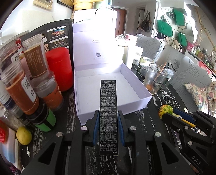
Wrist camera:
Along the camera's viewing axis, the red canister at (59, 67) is 22 cm out.
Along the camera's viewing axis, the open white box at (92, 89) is 31 cm out.
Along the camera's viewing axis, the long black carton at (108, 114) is 11 cm out.
